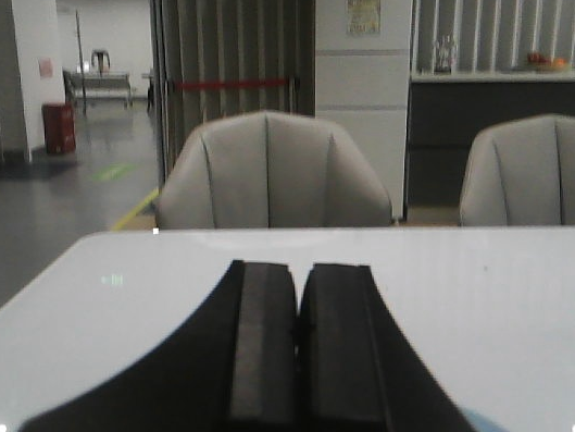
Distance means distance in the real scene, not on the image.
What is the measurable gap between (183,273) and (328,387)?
2.275 feet

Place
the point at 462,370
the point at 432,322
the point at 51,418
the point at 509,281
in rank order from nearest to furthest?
1. the point at 51,418
2. the point at 462,370
3. the point at 432,322
4. the point at 509,281

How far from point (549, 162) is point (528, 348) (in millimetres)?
703

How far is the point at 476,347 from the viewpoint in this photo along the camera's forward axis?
550 mm

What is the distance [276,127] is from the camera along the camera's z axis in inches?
48.67

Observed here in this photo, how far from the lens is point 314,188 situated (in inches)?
47.42

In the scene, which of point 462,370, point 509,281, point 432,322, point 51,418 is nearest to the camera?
point 51,418

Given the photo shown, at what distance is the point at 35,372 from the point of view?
1.715ft

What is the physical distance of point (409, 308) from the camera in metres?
0.64

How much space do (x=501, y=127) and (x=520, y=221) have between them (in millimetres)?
212

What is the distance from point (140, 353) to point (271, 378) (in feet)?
1.65

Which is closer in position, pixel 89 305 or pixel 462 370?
pixel 462 370

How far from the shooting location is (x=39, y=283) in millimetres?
726

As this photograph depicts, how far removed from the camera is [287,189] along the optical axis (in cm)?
122.2

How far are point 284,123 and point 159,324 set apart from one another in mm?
728

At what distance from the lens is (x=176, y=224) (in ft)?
3.57

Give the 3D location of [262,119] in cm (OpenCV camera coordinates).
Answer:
(-5.9, -22.8, 124.6)

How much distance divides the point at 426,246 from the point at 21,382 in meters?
0.58

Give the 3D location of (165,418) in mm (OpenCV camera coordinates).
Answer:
(-15, 25, 69)

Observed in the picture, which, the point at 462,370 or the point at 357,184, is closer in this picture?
the point at 462,370

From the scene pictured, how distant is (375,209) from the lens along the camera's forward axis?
1.12 m

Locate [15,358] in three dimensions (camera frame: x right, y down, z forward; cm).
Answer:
(-26.7, 13.9, 54.7)

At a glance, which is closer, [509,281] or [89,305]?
[89,305]
